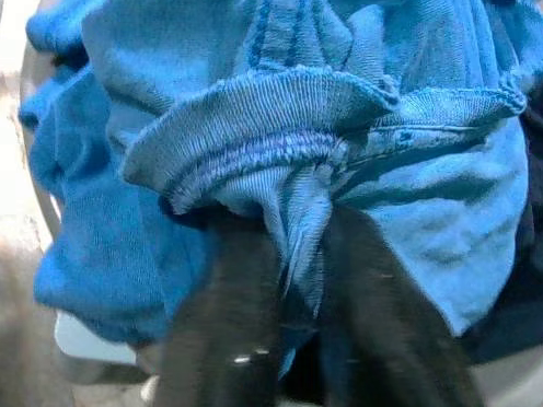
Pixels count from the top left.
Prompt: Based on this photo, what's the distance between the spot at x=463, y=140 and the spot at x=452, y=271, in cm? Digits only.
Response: 5.1

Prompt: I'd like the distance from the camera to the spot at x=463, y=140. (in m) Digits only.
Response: 0.120

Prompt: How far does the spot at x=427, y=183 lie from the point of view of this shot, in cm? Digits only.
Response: 11.6

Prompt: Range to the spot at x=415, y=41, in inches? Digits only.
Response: 4.2

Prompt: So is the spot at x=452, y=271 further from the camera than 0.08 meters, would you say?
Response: Yes.

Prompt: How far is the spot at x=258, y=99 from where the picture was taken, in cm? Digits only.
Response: 8.3

